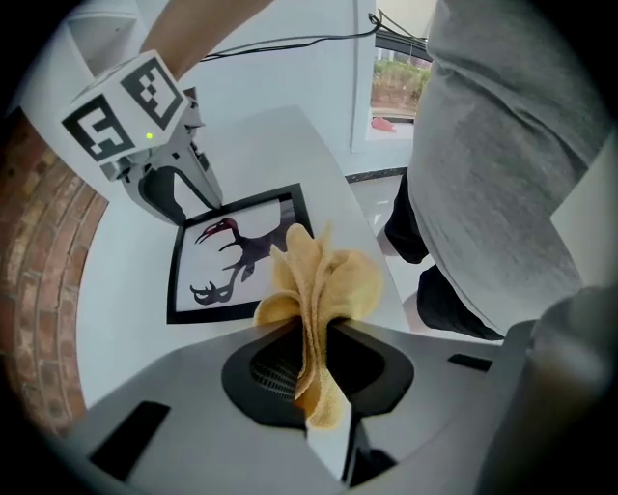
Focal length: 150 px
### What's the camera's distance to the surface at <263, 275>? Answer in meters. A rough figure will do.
The surface at <263, 275> lies at roughly 0.14 m from the camera.

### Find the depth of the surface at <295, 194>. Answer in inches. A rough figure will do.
The range from the camera to the surface at <295, 194> is 7 in.

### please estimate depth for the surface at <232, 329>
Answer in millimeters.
The estimated depth of the surface at <232, 329> from the camera is 121 mm.

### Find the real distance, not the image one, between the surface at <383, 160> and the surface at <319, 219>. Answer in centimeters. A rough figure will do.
The segment joining the surface at <383, 160> and the surface at <319, 219> has a length of 119 cm.

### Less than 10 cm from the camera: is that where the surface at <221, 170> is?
No.

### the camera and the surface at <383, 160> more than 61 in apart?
No.

